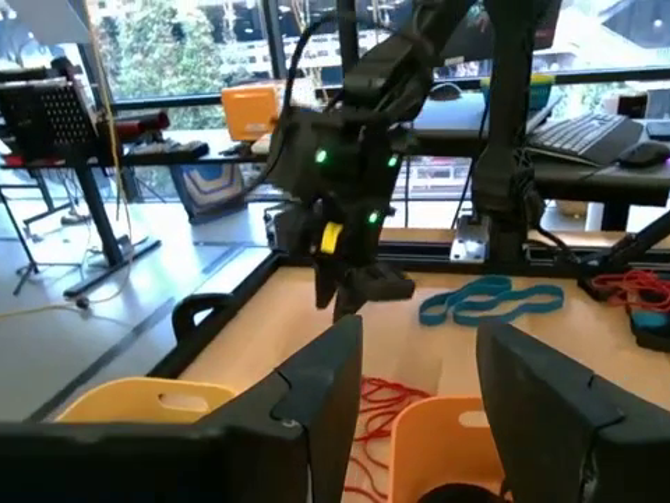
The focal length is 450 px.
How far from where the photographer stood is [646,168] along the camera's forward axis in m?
0.799

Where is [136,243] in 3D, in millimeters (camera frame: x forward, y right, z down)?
(3277, -1362, -52)

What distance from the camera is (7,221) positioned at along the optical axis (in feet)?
13.284

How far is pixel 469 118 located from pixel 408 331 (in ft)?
2.221

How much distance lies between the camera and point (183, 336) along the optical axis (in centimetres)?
60.2

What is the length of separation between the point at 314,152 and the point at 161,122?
2449 mm

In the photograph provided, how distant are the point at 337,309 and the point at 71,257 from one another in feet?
10.678

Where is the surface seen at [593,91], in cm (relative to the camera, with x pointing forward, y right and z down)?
(291.5, 177.1, -109.6)

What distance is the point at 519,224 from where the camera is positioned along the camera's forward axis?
0.619 metres

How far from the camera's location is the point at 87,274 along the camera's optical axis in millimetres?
2940

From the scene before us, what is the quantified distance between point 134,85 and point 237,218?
1.314 m

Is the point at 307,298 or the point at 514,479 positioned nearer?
the point at 514,479

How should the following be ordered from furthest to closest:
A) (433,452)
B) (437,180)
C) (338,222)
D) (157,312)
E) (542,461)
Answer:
(437,180) > (157,312) > (338,222) > (433,452) > (542,461)

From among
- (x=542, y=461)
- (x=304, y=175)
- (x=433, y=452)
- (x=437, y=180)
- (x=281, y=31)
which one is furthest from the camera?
(x=281, y=31)

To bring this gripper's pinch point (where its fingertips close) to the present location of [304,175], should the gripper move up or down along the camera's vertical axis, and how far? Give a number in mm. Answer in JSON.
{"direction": "up", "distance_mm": 85}

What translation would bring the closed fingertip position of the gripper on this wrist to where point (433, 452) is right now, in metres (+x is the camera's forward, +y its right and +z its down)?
(0.230, 0.054, 0.133)

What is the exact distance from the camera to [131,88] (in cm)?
369.4

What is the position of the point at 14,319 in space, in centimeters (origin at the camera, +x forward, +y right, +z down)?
(254.8, -167.6, 35.8)

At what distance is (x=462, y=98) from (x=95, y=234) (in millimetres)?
3079

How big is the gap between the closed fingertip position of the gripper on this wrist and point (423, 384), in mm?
375

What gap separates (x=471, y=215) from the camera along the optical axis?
0.783 m

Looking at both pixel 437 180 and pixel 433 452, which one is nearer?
pixel 433 452

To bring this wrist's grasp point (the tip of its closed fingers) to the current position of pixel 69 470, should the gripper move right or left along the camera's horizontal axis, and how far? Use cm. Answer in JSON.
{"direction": "left", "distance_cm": 4.3}

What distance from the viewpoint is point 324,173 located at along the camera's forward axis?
0.393m

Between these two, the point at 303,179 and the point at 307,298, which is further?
the point at 307,298

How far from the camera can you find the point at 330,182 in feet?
1.321

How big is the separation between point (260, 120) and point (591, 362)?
1943 mm
